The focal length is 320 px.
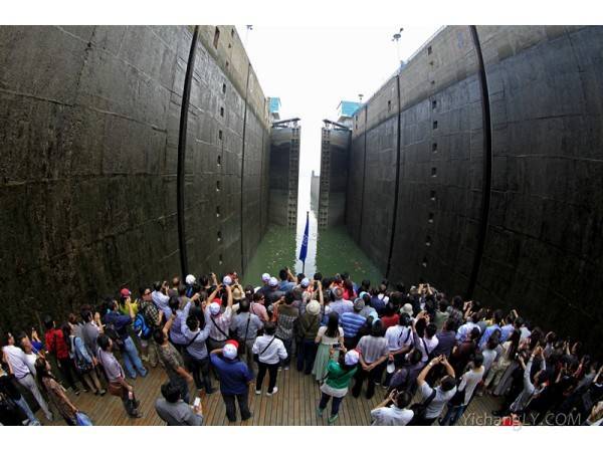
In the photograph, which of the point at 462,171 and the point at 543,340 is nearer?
the point at 543,340

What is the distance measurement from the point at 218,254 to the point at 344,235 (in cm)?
1658

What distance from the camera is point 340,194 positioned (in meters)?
29.4

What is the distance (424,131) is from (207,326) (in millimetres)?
11946

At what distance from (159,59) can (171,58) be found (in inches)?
24.7

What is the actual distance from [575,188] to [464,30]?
266 inches

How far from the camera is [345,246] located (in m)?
24.3

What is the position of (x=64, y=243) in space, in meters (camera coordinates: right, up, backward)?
(-3.71, -0.28, -5.02)

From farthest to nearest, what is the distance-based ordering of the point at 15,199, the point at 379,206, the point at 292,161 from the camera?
the point at 292,161 > the point at 379,206 > the point at 15,199

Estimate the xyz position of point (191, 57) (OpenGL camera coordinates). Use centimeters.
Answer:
(-319, 489, -928)

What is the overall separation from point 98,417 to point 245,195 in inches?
549

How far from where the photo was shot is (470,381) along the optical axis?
4.00m

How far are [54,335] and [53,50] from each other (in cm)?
406

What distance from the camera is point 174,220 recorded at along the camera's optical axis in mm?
8961

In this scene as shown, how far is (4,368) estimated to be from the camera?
13.1 ft

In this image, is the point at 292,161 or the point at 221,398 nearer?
the point at 221,398

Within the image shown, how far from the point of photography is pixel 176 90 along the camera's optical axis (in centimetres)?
859

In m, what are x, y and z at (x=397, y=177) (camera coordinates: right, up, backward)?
(4.84, 2.46, -16.14)

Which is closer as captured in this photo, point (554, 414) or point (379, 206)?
point (554, 414)

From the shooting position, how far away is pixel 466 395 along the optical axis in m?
4.15

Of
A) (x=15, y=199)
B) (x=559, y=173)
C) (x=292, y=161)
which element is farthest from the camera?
(x=292, y=161)

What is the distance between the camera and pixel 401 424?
338cm

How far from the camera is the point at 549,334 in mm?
5488
